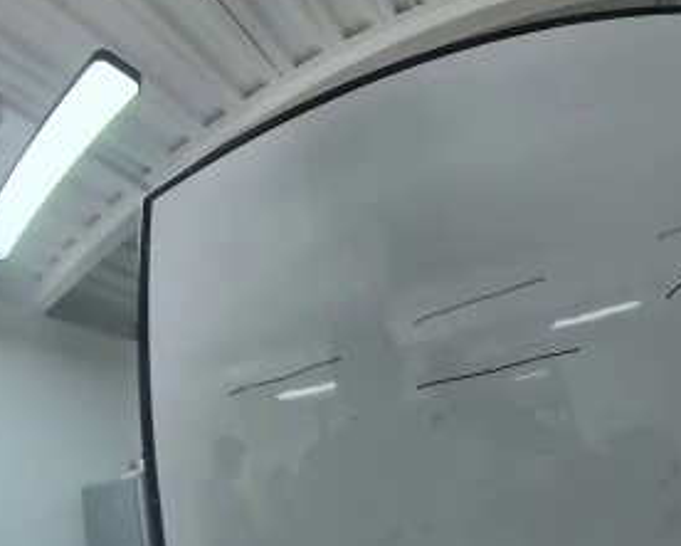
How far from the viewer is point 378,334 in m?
0.35

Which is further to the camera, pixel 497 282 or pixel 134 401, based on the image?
pixel 134 401

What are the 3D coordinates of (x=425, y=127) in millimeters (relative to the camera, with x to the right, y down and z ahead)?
(97, -173, 447)

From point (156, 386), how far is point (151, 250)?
8.51 inches

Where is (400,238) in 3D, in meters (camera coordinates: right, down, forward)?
(0.061, -0.036, 0.387)

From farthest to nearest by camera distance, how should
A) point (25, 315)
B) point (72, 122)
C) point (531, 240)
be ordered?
1. point (25, 315)
2. point (72, 122)
3. point (531, 240)

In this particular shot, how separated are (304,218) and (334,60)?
5.030ft

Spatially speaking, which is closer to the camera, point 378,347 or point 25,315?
point 378,347

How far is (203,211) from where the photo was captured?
0.53 meters

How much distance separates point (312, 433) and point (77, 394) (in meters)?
2.74

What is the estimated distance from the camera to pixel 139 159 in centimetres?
193.4

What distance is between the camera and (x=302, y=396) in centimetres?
34.6

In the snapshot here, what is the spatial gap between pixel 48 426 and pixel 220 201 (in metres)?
2.47

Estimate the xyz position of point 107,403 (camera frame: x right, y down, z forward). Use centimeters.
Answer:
(-176.9, 87.5, 241.2)

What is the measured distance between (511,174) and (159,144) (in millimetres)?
1973

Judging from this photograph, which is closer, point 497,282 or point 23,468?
point 497,282

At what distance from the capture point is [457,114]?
440 mm

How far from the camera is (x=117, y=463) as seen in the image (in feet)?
7.27

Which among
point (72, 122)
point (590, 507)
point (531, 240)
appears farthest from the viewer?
point (72, 122)

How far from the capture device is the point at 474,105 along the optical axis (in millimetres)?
439

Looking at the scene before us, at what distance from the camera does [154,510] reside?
0.35 m

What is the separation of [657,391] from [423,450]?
205 millimetres

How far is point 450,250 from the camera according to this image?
361 millimetres
